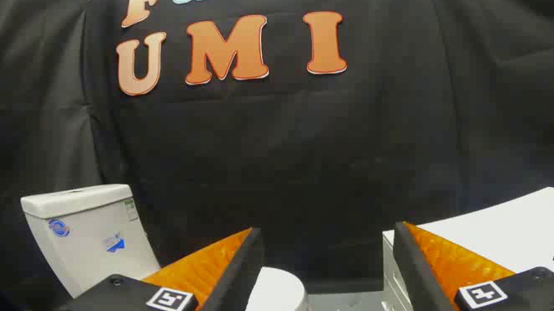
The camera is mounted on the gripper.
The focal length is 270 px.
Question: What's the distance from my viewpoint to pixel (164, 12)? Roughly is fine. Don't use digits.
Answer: One hundred twenty-two centimetres

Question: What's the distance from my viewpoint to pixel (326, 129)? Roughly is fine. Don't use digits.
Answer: One hundred fourteen centimetres

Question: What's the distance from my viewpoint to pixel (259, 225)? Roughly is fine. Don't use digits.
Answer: One hundred twenty-two centimetres

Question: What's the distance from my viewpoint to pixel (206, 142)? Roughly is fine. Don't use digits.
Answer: One hundred twenty-three centimetres

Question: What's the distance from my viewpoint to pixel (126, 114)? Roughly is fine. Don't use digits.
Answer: One hundred thirty-one centimetres

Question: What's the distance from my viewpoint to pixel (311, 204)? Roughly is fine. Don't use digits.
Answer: One hundred eighteen centimetres

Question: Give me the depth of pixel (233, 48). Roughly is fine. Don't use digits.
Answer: One hundred seventeen centimetres

